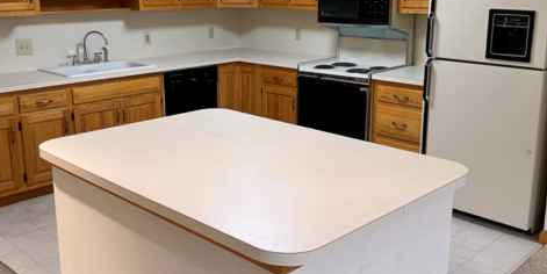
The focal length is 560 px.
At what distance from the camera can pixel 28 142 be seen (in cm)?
381

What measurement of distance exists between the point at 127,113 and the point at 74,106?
0.42 m

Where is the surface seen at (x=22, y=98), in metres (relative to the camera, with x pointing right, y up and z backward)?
(-1.67, 0.26, -3.71)

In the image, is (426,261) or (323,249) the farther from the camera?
(426,261)

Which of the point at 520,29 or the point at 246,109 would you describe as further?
the point at 246,109

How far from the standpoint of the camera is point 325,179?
190 cm

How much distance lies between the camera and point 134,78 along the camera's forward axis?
13.9 ft

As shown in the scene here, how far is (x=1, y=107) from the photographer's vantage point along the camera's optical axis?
11.9 ft

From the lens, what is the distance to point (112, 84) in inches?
162

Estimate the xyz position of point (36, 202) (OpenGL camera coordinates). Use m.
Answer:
(-1.66, -0.46, -3.93)

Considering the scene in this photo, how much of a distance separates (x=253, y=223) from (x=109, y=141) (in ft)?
3.36

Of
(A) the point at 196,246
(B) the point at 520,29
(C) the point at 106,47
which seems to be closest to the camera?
(A) the point at 196,246

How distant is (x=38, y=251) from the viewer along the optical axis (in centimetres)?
321

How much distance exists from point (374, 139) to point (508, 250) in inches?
49.7

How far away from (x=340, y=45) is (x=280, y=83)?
0.66m

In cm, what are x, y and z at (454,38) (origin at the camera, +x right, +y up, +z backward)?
(110, 60, -340)

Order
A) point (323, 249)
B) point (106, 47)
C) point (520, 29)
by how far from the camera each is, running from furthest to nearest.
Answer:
point (106, 47) → point (520, 29) → point (323, 249)

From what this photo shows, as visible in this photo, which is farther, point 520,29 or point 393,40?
point 393,40

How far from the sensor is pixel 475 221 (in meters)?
3.65

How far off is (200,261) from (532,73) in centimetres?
226

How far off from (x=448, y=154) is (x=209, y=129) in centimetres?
176

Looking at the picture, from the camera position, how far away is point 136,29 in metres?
4.91

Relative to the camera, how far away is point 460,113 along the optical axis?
349 centimetres
